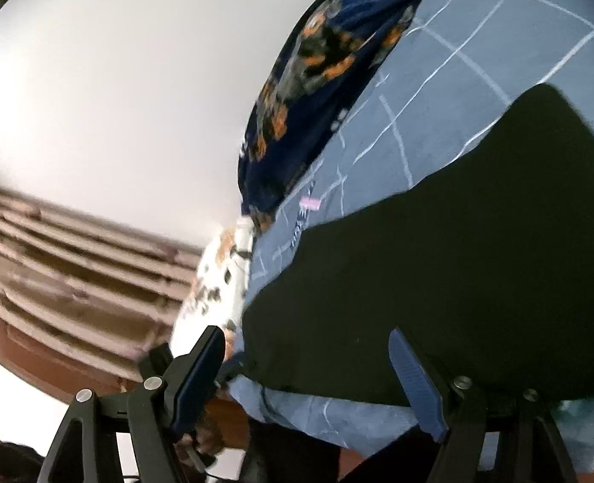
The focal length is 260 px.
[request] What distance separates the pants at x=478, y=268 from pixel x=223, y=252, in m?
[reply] Roughly 0.913 metres.
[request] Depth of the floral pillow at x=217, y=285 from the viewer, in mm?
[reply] Roughly 894 millimetres.
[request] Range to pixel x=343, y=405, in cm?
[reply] Roughly 21.4 centimetres.
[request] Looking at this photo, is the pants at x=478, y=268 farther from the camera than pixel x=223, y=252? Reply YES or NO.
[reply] NO.
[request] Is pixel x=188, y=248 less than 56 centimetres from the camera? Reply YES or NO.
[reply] NO.
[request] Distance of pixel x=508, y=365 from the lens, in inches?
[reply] Roughly 3.7 inches.
